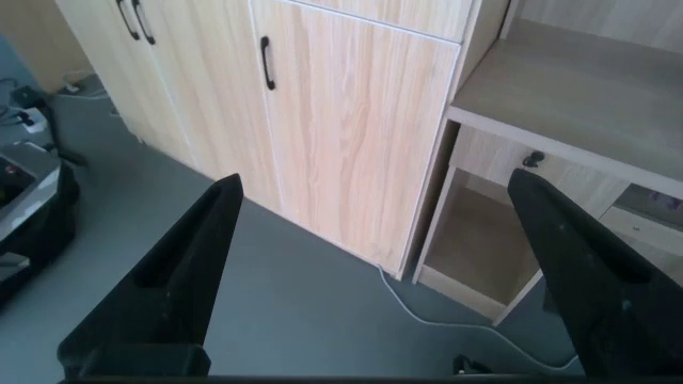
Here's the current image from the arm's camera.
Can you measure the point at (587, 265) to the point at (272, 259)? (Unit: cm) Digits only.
111.9

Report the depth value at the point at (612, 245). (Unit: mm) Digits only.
90

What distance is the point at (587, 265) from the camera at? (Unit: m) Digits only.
0.088

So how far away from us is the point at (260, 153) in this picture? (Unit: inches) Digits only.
39.2

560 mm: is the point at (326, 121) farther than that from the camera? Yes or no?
Yes

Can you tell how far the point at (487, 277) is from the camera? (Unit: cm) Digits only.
99.8

